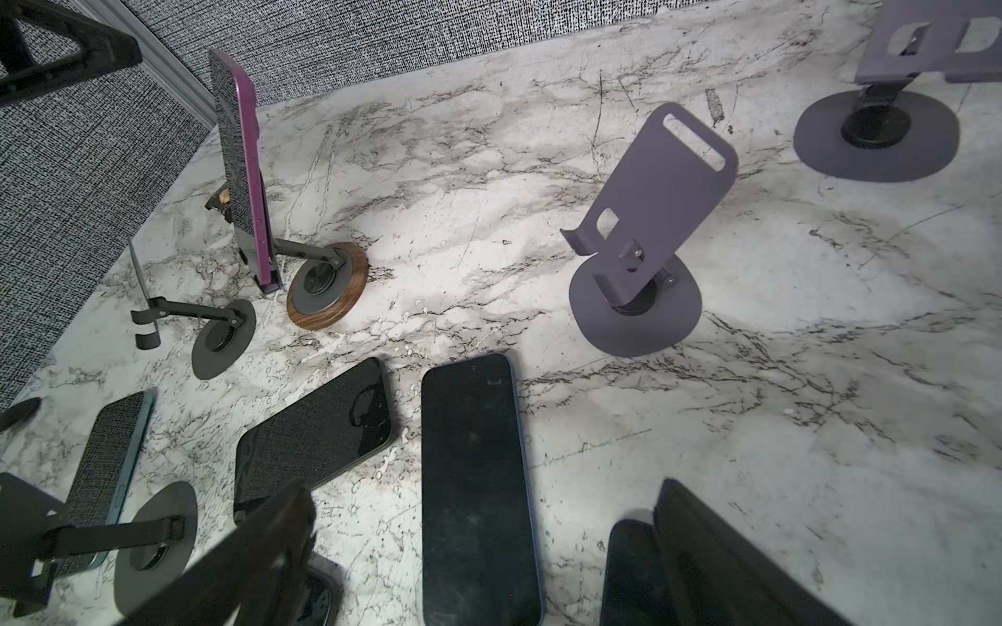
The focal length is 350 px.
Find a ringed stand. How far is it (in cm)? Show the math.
Location: (634, 290)
Edge pixels: (584, 335), (730, 146)
Apparent span = √((730 − 584)² + (335 − 146)²) = 239 px
Physical span ≈ 13.9 cm
Distance = focal length × physical span ÷ apparent span = 350 × 13.9 ÷ 239 = 20.4 cm
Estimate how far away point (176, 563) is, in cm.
28.1
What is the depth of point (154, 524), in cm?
27.8
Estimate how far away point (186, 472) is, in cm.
32.3
